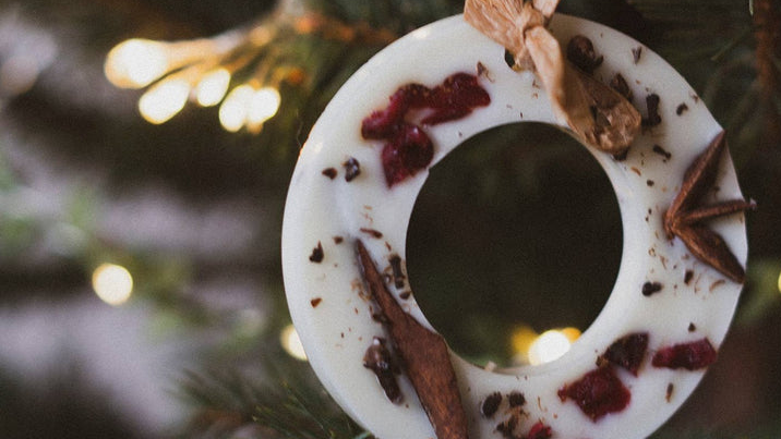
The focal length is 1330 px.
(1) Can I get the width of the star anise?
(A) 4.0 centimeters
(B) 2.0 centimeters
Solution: B
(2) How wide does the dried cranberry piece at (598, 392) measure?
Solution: 1.2 centimeters.
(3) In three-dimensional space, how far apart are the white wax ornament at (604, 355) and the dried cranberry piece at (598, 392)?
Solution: 0.6 centimeters.
